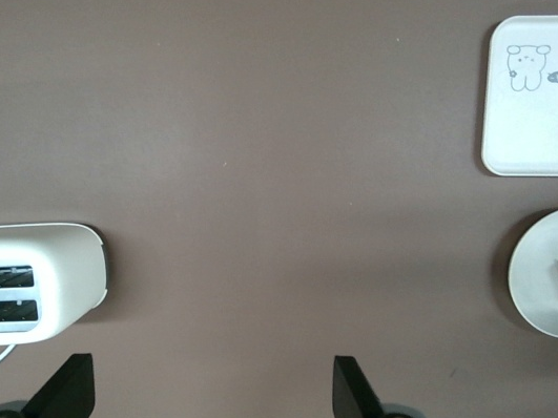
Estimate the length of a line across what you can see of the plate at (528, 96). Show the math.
True size ≈ 22.0 cm
Edges: (527, 16), (527, 174)
Size in the image = 174 - 16 = 158 px
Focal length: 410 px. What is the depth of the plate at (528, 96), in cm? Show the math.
Depth = focal length × true size / size in the image = 410 × 22.0 / 158 = 57.1 cm
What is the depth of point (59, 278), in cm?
47.5
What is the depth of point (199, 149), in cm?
60.3
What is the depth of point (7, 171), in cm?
61.5
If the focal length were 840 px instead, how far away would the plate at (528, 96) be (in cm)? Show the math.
Depth = focal length × true size / size in the image = 840 × 22.0 / 158 = 117.0 cm
